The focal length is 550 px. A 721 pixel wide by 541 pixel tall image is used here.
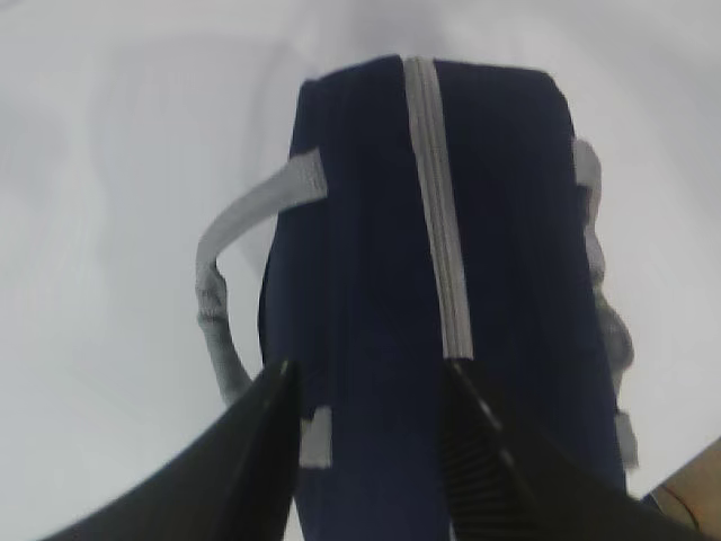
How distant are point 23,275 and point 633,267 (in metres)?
0.43

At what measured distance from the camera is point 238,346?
38.0cm

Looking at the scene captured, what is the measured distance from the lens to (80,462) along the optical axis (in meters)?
0.36

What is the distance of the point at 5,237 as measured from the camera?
38.0 cm

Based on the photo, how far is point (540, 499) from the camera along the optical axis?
0.226 ft

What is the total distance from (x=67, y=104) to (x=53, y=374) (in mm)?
191

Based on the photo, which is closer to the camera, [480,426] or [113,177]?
[480,426]

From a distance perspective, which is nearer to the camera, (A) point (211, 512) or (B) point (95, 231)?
(A) point (211, 512)

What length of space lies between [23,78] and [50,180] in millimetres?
82

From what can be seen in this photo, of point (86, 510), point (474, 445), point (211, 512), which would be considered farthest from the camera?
point (86, 510)

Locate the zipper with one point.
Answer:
(439, 213)

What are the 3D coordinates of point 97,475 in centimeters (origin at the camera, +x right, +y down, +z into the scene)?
(-16.9, 14.3, 36.0)

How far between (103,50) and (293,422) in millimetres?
400

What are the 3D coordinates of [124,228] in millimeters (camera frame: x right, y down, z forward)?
(-165, -17, 388)

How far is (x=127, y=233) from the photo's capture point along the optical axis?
1.273 ft

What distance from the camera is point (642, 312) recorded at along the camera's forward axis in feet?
1.34

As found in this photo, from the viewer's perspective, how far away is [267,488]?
86 millimetres

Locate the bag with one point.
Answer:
(372, 258)

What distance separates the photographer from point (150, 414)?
368 mm
